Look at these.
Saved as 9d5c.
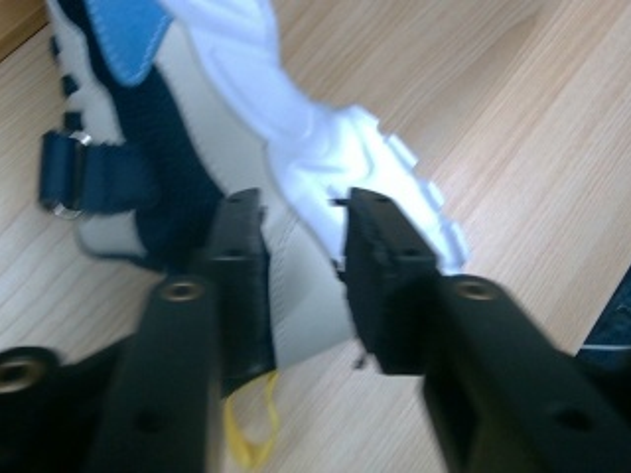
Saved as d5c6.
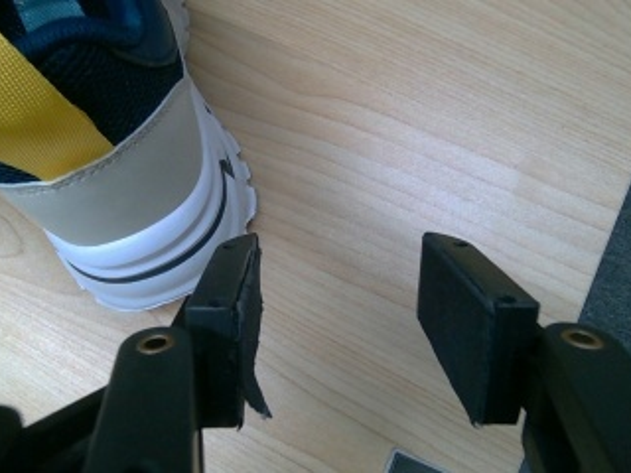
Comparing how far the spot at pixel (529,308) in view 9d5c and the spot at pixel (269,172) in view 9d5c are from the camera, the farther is the spot at pixel (529,308) in view 9d5c.
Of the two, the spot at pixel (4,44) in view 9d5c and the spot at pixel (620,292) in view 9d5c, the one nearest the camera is the spot at pixel (4,44) in view 9d5c.
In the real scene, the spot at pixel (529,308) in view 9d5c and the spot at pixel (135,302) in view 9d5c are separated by 7.5 inches, point to point.
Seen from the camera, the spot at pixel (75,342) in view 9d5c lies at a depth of 6.9 inches.
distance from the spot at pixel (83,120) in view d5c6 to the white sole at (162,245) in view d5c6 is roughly 2.2 inches
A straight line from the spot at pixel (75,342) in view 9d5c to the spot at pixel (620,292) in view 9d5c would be 12.1 inches long.
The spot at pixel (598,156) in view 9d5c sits 9.8 inches from the camera.
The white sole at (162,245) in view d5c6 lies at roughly 5.6 inches from the camera.
